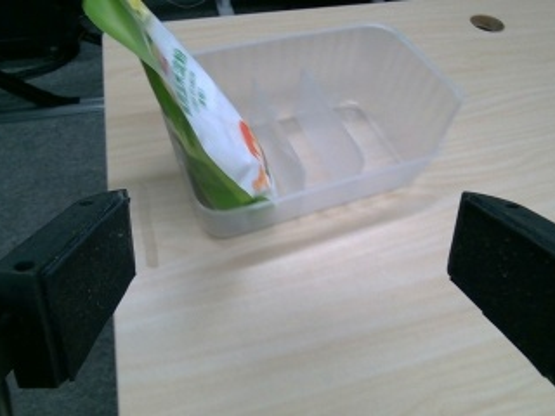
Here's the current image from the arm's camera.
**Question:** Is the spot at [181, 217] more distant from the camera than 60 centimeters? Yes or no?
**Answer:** no

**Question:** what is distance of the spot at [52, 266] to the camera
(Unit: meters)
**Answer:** 0.064 meters

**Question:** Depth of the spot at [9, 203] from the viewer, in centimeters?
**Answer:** 109.1 centimeters

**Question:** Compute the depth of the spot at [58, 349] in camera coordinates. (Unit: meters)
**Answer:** 0.066 meters

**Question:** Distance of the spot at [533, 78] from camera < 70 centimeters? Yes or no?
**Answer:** yes

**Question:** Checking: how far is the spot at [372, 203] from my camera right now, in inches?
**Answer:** 14.0 inches

